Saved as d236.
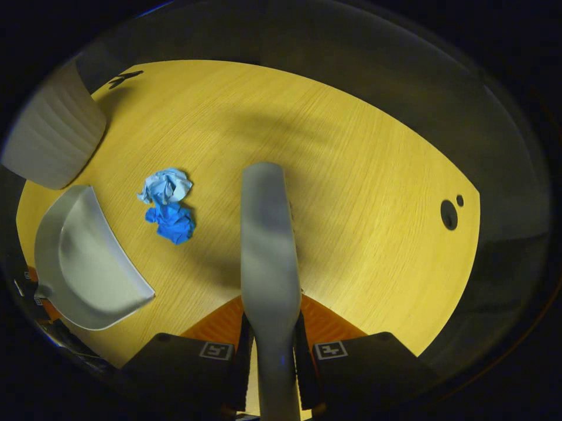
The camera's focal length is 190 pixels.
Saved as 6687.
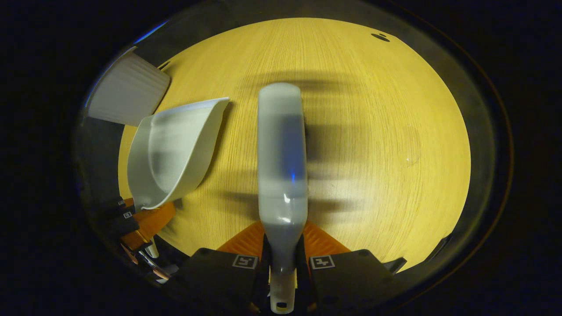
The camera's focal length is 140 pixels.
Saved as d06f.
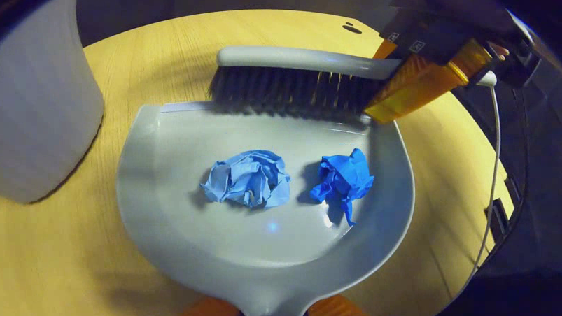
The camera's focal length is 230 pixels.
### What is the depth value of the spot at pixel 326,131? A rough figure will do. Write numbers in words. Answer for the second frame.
fourteen centimetres

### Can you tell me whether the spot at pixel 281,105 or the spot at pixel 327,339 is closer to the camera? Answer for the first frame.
the spot at pixel 327,339

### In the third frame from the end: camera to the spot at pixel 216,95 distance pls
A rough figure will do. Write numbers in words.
twenty-four centimetres

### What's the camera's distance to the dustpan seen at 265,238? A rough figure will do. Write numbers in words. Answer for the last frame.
fourteen centimetres

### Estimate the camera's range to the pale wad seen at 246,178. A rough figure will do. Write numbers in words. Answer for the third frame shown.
fifteen centimetres

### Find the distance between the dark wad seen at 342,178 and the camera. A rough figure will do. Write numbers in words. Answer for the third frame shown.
fifteen centimetres

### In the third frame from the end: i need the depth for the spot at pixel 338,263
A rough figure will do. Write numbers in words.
nineteen centimetres

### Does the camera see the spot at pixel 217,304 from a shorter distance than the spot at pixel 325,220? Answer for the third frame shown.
yep

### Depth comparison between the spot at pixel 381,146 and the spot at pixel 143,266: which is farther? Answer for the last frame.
the spot at pixel 381,146

